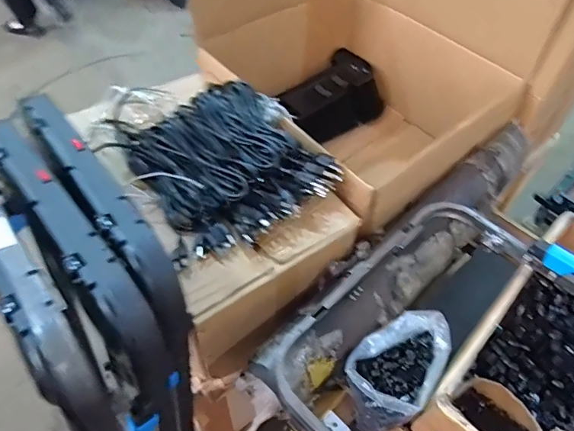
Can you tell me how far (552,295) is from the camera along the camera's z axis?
0.889 meters

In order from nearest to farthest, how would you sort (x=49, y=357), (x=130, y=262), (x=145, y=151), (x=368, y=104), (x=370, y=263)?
(x=49, y=357)
(x=130, y=262)
(x=370, y=263)
(x=145, y=151)
(x=368, y=104)

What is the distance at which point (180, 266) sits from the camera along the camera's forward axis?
0.719 m

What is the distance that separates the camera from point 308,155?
0.812 m

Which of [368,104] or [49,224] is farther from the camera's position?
[368,104]

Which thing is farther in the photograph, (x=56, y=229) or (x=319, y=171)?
(x=319, y=171)

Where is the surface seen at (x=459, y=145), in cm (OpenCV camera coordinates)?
(37.0, -15.1, 95.5)

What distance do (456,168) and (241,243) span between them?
0.500m

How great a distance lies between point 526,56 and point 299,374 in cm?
87.0

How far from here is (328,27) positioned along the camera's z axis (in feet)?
4.311

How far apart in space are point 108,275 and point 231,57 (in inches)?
37.59

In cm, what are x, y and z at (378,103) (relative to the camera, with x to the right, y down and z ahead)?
(26.1, -31.8, 127.9)

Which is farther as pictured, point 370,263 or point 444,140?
point 444,140

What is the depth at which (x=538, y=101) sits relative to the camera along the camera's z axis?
41.04 inches

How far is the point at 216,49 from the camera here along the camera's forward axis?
4.297 feet

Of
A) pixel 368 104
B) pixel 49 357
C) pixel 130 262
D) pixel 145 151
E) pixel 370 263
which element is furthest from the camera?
pixel 368 104

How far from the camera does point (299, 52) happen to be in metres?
1.374

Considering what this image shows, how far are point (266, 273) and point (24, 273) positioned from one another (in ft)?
1.072

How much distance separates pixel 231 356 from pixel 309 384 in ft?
0.667

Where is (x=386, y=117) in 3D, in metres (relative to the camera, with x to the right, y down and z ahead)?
(0.305, -0.299, 1.369)

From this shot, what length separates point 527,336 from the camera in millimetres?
849

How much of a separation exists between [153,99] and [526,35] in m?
0.835

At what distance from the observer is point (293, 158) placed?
2.684 ft
